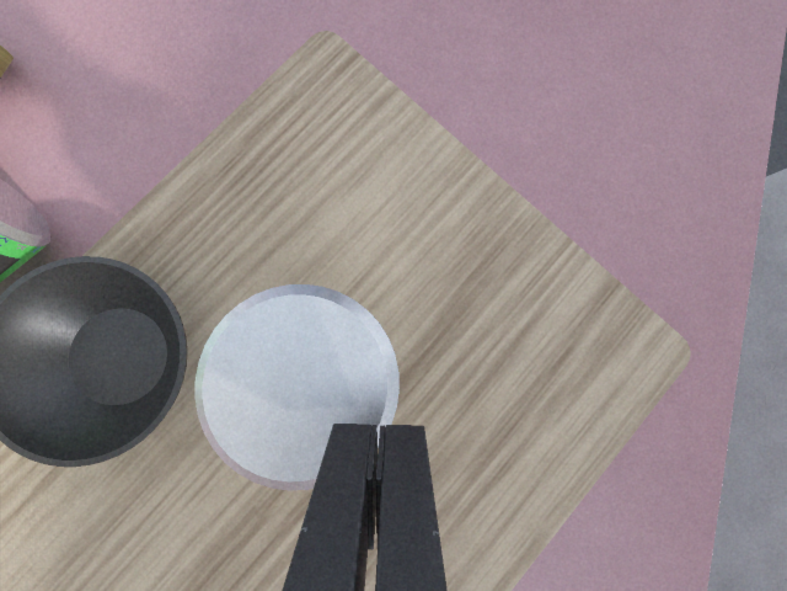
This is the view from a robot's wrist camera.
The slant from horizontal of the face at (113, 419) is 48 deg.
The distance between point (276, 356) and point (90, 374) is 18 centimetres.
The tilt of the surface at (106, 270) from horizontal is 64 deg.
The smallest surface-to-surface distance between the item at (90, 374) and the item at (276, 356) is 4 centimetres.
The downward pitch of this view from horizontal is 83 deg.
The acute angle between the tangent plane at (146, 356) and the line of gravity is 90 deg.
